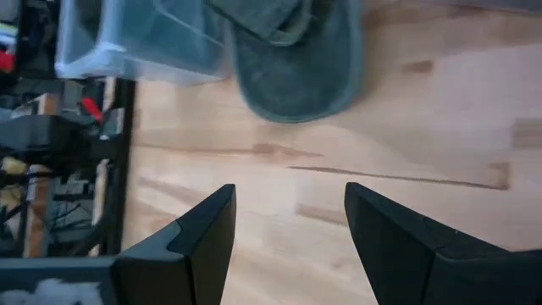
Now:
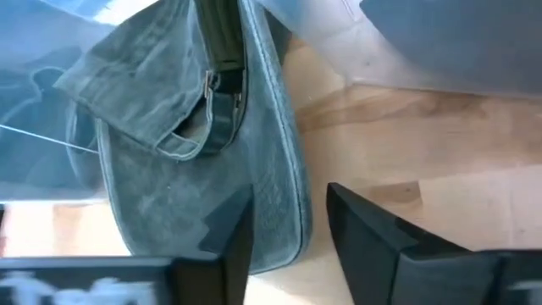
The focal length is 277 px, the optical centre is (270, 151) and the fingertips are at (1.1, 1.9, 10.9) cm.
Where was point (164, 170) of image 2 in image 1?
[269, 55]
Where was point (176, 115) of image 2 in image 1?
[279, 17]
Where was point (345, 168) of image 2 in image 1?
[392, 51]
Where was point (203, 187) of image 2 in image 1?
[295, 66]
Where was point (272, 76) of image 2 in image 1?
out of view
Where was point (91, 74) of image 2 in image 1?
out of view
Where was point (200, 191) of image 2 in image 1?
[292, 68]
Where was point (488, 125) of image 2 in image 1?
[487, 23]
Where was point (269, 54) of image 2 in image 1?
out of view
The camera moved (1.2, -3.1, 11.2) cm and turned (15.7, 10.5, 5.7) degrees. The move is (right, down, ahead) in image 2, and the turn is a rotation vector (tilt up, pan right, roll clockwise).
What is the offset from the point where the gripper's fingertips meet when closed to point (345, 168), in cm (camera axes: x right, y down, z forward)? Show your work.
Same point in image 1: (392, 51)
Lens distortion: small
Corrected for the turn = (392, 51) rotated by (-15.7, -10.5, -5.7) degrees = (324, 126)
Disparity in y = 126 − 168 = -42 px
Pixels from centre = 126 − 151 = -25 px
Depth = (focal length × move down − pixels from centre × move ahead) / disparity = (277 × (-3.1) − (-25) × 11.2) / (-42) = (-858.7 − (-280)) / (-42) = -578.7 / (-42) = 13.8 cm
Right of the camera = (x − centre x) × depth / focal length = (345 − 270) × 13.8 / 277 = 3.7 cm
Down from the camera = (y − centre y) × depth / focal length = (168 − 151) × 13.8 / 277 = 0.8 cm
From the fingertips = (right, down, depth) − fingertips = (3.7, 0.8, 13.8) − (1.1, 1.9, 10.9) = (2.6, -1.1, 2.9) cm
Between the fingers? no
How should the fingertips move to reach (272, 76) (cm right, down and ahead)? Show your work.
Same point in image 1: out of view, so can't triangulate
Estimated depth ≈ 10.4 cm
Right of the camera = (x − centre x) × depth / focal length = (272 − 270) × 10.4 / 277 = 0.1 cm
Down from the camera = (y − centre y) × depth / focal length = (76 − 151) × 10.4 / 277 = -2.8 cm
From the fingertips = (right, down, depth) − fingertips = (0.1, -2.8, 10.4) − (1.1, 1.9, 10.9) = (-1.0, -4.7, -0.5) cm
Between the fingers? no
